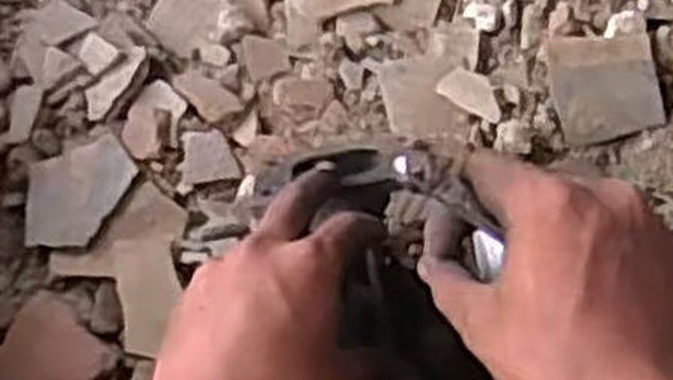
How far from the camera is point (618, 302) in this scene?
0.401 meters

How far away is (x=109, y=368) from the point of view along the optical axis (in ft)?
2.063

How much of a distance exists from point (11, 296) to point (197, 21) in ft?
0.681

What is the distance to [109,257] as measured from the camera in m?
0.650

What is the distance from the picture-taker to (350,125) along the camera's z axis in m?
0.703

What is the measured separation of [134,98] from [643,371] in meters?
0.412

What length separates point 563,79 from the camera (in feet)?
2.293

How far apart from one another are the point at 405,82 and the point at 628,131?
14.2 centimetres

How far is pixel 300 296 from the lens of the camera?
0.463 meters

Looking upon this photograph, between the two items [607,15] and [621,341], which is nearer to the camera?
[621,341]

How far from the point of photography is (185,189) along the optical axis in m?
0.675

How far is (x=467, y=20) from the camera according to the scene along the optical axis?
2.404 ft

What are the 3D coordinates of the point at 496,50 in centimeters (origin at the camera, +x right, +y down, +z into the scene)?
(10.3, -9.0, 72.2)

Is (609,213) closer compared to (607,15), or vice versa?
(609,213)

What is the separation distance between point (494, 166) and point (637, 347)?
90 mm

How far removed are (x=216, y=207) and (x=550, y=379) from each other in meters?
0.305

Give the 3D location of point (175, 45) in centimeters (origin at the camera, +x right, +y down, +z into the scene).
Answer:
(-10.4, -9.3, 73.1)

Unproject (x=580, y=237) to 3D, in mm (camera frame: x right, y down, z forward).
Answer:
(89, 17, 408)

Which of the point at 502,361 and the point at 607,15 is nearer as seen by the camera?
the point at 502,361

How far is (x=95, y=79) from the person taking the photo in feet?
2.336

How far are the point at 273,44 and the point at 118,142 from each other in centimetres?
11.7
